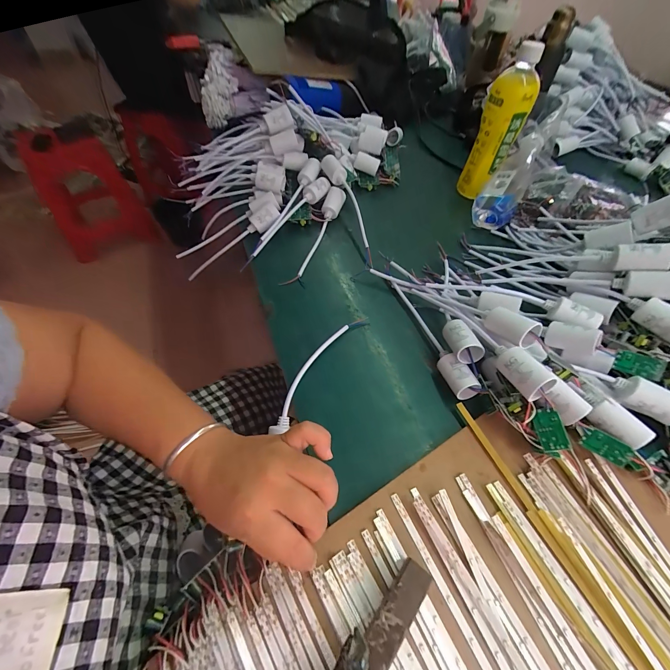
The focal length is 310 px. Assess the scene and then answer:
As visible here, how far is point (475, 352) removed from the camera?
31.6cm

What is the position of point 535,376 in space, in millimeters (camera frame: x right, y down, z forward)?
(171, 36, 262)

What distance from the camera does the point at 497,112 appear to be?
1.481ft

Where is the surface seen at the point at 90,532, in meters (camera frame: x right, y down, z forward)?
(-0.153, 0.124, 0.194)

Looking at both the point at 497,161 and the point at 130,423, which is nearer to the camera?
the point at 130,423

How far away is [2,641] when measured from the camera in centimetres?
14.5

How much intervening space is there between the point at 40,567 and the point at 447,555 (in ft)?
0.85

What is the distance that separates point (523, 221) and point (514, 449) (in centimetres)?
38.6

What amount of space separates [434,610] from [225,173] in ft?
2.20

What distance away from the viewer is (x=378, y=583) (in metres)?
0.23

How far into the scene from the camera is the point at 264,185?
0.51 meters

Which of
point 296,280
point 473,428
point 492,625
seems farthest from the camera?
point 296,280

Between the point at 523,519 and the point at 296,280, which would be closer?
the point at 523,519

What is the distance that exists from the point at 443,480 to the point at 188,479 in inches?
8.57

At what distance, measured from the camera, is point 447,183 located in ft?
1.95

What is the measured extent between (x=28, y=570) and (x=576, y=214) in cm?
68.4

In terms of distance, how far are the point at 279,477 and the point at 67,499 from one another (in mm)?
131

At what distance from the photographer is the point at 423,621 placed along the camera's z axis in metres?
0.22

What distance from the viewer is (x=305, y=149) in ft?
1.83

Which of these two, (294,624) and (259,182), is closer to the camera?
(294,624)

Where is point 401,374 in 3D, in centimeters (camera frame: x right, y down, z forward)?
(7.5, 4.5, 34.6)

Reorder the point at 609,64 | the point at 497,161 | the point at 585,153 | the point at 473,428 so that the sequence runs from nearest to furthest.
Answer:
the point at 473,428 < the point at 497,161 < the point at 609,64 < the point at 585,153

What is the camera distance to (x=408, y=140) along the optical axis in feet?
2.29
